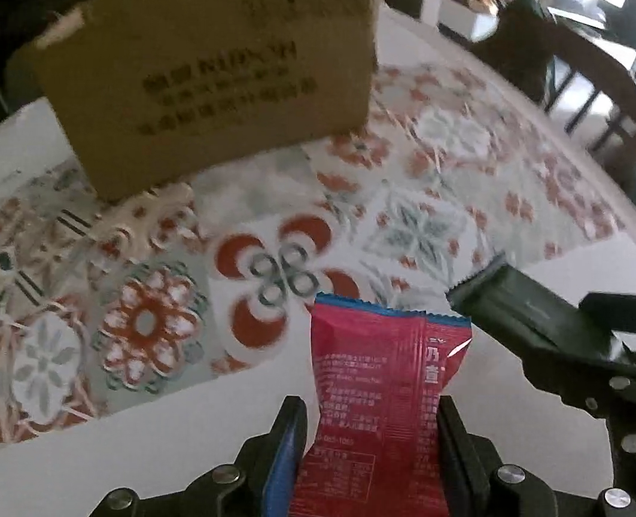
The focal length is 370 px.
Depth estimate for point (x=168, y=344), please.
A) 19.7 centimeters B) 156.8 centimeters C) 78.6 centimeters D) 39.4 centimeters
A) 19.7 centimeters

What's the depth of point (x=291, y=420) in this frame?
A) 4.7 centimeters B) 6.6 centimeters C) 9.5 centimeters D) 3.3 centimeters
C) 9.5 centimeters

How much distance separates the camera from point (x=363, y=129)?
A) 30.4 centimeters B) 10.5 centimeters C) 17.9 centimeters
A) 30.4 centimeters

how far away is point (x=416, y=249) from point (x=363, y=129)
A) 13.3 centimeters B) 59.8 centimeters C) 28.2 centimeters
A) 13.3 centimeters

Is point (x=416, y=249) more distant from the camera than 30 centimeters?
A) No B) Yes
A) No

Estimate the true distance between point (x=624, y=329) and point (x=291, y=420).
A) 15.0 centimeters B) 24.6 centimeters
A) 15.0 centimeters

